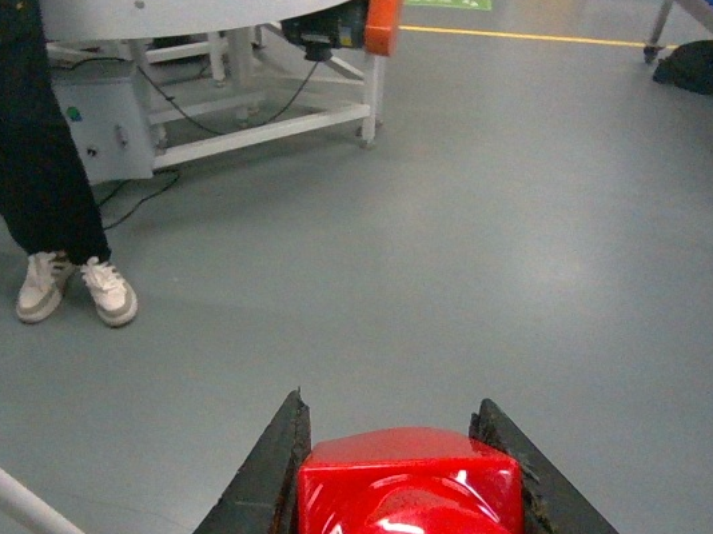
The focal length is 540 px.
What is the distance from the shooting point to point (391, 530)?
61mm

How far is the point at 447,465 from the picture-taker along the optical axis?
7.6 centimetres

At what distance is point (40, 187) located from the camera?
1.265 metres

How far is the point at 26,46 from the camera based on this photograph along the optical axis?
111.3 centimetres

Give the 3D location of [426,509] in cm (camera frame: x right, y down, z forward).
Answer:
(0.8, 2.9, 6.4)

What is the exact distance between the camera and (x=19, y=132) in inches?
46.15

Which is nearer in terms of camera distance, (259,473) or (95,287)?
(259,473)

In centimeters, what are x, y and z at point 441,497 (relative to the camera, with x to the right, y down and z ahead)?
(1.2, 3.2, 7.2)

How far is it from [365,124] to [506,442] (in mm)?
2123

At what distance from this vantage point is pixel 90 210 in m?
1.369

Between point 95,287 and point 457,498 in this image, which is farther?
point 95,287

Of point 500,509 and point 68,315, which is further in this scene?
point 68,315

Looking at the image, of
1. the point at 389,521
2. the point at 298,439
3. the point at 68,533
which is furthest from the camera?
the point at 68,533

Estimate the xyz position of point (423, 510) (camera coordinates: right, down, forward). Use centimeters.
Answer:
(0.8, 3.0, 6.3)

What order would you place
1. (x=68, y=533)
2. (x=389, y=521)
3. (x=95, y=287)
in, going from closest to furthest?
(x=389, y=521), (x=68, y=533), (x=95, y=287)

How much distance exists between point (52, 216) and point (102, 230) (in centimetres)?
13.2

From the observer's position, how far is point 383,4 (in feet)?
5.636

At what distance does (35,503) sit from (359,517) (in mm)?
905

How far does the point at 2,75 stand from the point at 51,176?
0.237 m

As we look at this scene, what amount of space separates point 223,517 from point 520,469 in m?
0.042

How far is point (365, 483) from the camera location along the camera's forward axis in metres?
0.074

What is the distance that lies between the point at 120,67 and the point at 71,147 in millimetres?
382

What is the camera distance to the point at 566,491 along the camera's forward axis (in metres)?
0.074
